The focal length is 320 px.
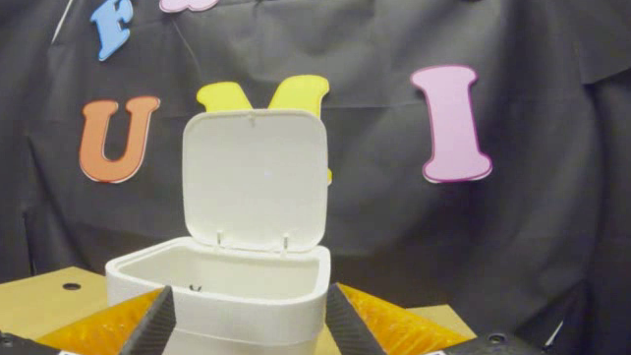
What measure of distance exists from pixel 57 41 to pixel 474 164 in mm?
1529

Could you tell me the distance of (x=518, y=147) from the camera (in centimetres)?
62.5

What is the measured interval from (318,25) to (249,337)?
800 millimetres

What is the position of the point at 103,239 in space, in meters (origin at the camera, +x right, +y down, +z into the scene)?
(-0.632, 0.232, 0.785)

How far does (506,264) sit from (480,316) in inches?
6.48

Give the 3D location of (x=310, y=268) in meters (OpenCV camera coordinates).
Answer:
(-0.003, 0.128, 0.374)

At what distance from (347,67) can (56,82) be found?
1.047 meters

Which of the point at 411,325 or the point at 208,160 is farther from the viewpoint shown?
the point at 208,160

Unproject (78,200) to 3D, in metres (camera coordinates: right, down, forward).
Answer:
(-0.746, 0.099, 0.792)

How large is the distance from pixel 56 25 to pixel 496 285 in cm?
184.6

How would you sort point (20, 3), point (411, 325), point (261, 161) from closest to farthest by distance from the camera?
point (411, 325), point (261, 161), point (20, 3)

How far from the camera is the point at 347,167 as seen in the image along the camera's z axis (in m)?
0.702

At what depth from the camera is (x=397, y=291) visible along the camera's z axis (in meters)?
0.697

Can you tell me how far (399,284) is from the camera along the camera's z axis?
0.694 meters

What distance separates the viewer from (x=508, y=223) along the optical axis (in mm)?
635

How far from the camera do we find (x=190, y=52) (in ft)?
2.581

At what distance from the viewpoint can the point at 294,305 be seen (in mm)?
215

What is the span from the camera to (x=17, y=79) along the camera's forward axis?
69.7cm

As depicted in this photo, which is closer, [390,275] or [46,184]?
[390,275]

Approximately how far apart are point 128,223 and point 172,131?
1.092ft

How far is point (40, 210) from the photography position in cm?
79.0

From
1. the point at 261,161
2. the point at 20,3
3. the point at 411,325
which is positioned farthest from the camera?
the point at 20,3

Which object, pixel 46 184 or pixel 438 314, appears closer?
pixel 438 314
